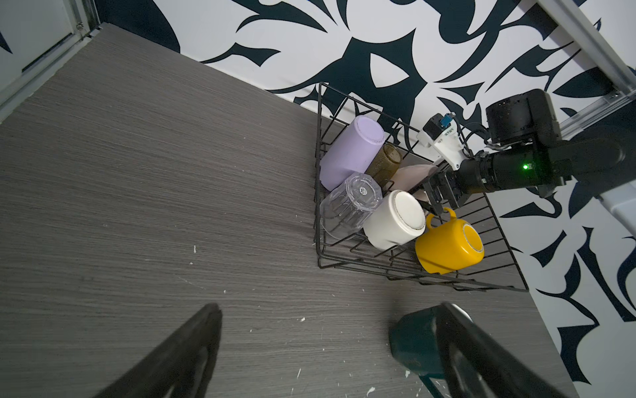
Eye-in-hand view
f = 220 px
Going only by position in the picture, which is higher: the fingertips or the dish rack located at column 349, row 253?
the dish rack located at column 349, row 253
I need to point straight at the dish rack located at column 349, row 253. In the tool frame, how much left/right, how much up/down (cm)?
right by 4.9 cm, down by 19.8 cm
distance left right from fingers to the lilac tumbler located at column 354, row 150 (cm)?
right by 5.1 cm
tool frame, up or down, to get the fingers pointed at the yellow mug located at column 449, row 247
down
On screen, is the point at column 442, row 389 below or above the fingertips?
below
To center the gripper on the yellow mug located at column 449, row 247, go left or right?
right
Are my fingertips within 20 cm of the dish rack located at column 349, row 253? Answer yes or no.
no
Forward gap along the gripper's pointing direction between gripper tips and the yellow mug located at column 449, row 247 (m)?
0.251 m
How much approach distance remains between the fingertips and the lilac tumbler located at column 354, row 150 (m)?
0.291 m
